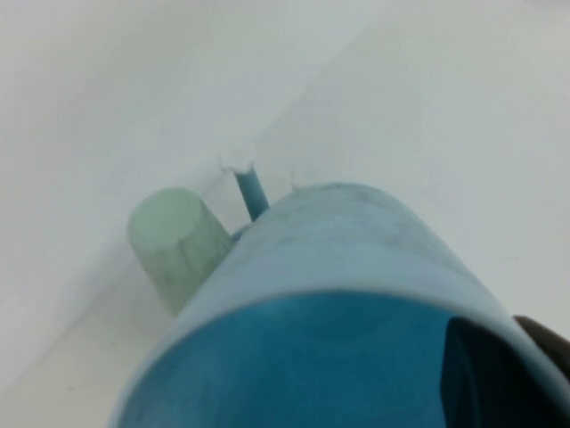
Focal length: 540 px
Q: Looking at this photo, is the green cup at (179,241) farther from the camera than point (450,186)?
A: Nope.
